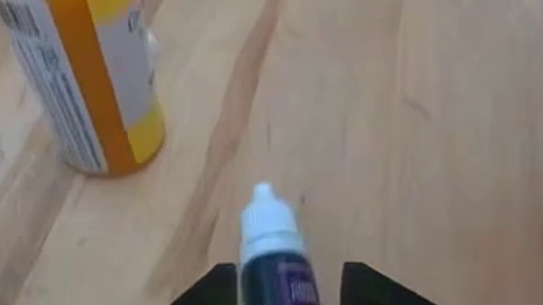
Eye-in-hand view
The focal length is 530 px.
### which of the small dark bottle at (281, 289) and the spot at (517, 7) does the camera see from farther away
The spot at (517, 7) is the farther one.

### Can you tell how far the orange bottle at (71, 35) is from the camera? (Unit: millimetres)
I'd estimate 122 millimetres.

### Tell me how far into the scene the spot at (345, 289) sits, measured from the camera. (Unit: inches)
It's about 4.1 inches away.

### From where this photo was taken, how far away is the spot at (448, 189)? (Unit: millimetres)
166 millimetres.

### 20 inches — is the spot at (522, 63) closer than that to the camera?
Yes.

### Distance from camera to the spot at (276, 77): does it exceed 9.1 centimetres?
Yes.

